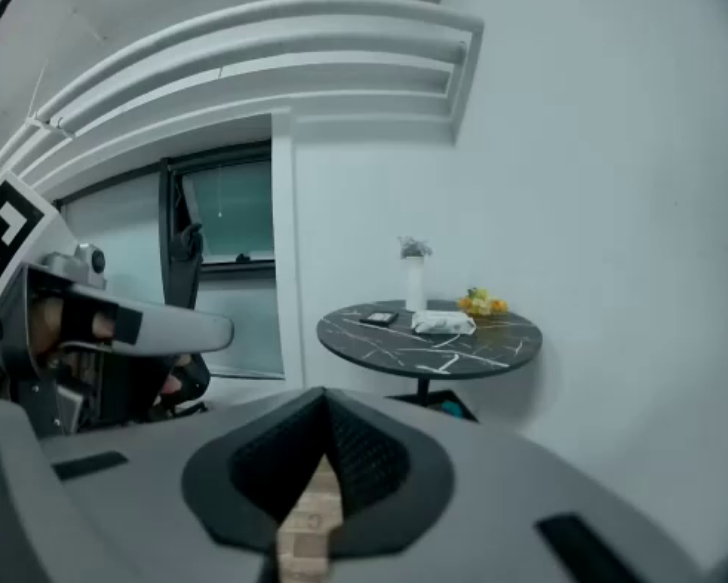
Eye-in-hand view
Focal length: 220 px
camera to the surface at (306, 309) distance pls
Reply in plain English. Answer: The camera sees the surface at (306, 309) at a depth of 118.3 centimetres.
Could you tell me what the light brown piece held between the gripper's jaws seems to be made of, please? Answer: It seems to be made of wood.
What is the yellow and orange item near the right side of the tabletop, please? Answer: It looks like a small bunch of flowers.
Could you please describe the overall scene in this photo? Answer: The photo shows a pale-walled room seen through a wide-angle lens, with a gripper in the foreground and another handheld device at the left. A round table with several items on it stands near the wall, beside a window area. White pipes or rails run along the upper part of the room.
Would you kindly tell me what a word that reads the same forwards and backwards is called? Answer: It is called a palindrome.
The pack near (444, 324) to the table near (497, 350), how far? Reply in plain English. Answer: The distance separating the pack near (444, 324) and the table near (497, 350) is roughly 17.7 centimetres.
